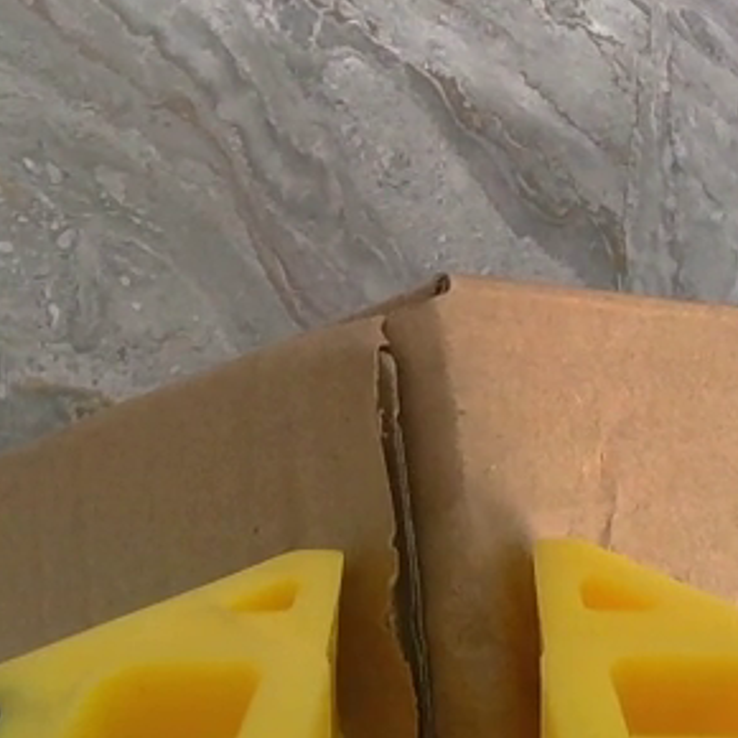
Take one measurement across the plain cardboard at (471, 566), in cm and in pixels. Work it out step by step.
True size ~ 3.9 cm
Edges: (374, 312), (534, 728)
Size in the image = sqrt((534 - 374)**2 + (728 - 312)**2) = 446 px
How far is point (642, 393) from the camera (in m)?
0.115
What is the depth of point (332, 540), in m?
0.095
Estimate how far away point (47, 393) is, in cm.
22.9
